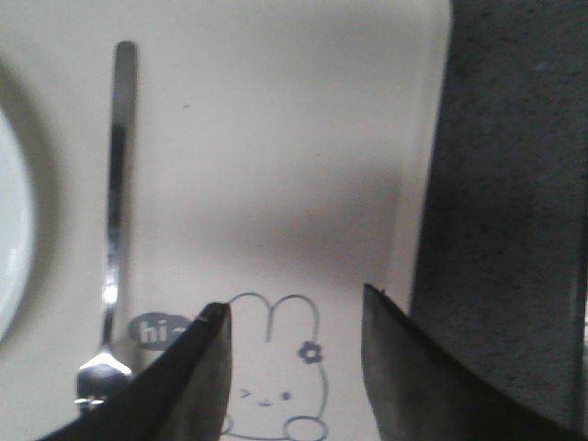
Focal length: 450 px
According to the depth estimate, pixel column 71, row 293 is 0.213 metres from the camera.
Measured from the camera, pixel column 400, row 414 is 0.086 metres away.
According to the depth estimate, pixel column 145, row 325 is 0.215 metres from the camera.
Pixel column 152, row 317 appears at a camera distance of 0.215 metres.
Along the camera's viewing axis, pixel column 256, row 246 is 0.214 metres out.
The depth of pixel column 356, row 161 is 0.213 metres.
